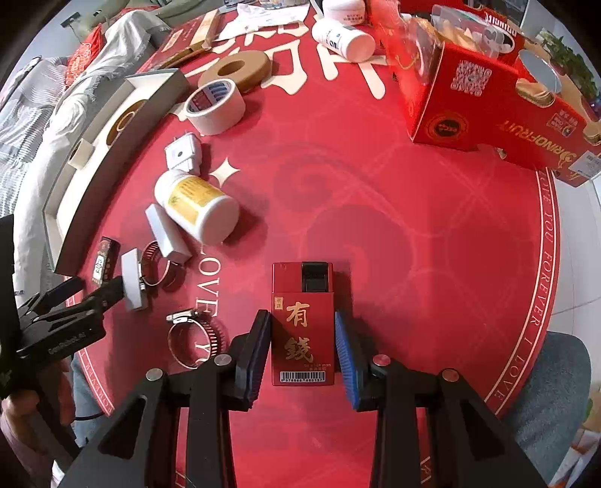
Q: Find the depth of the surface at (159,270).
A: 16.0cm B: 30.2cm
A: A
Q: Is it more than 7cm from the camera to the surface at (351,452)?
A: No B: Yes
A: B
Q: What distance is the surface at (346,274) from the camera at?
A: 13.8cm B: 22.5cm C: 60.2cm D: 36.8cm
A: A
Q: Can you estimate how far the surface at (277,410) is from the surface at (346,274)?
A: 9.9cm B: 37.4cm C: 19.3cm D: 5.1cm
A: A
Q: How far away does the surface at (209,216) sit from the point where this was shot?
A: 12.6cm B: 51.7cm C: 25.6cm D: 104.7cm
A: A
Q: Is distance camera to the surface at (369,163) smaller than 7.5cm?
A: Yes B: No
A: B
